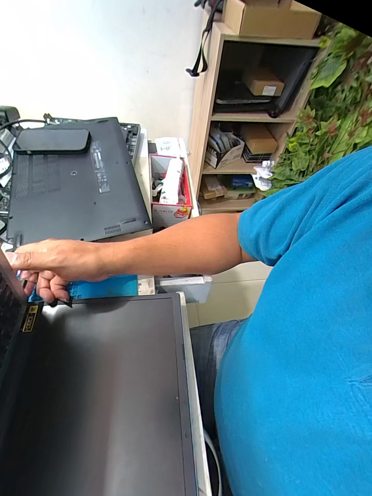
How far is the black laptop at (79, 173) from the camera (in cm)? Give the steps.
Edges: (7, 223), (151, 223)
Real size ≈ 29.3 cm
Apparent size = 151 - 7 = 144 px
Focal length ≈ 240 px
Distance = focal length × real size / apparent size = 240 × 29.3 / 144 = 48.8 cm
